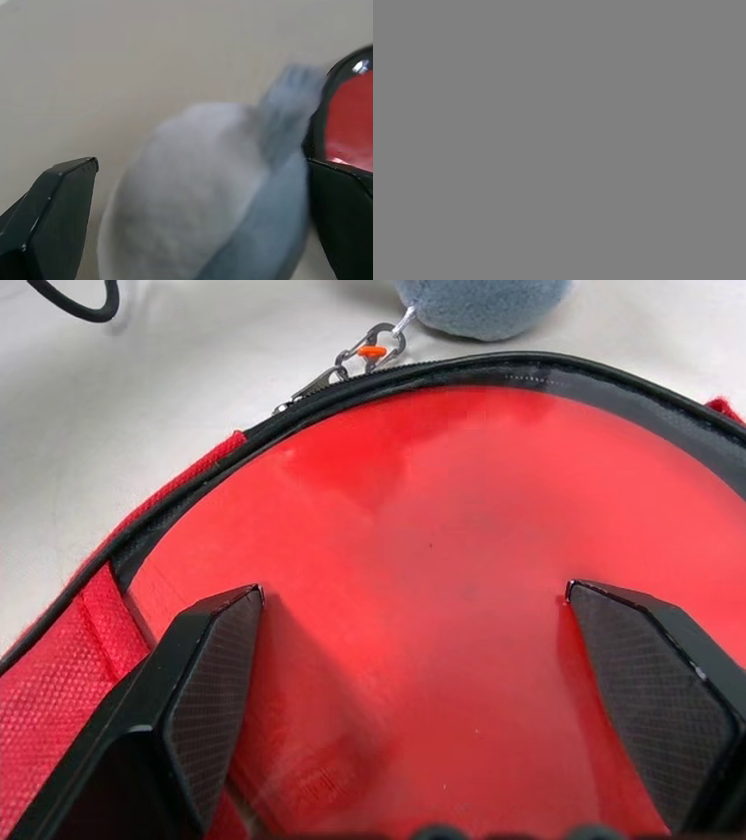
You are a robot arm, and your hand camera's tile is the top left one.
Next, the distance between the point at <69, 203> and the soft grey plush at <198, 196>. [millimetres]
34
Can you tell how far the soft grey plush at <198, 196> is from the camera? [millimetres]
84
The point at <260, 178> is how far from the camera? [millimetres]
84
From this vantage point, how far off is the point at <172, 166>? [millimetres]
92
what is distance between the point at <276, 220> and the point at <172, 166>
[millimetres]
32
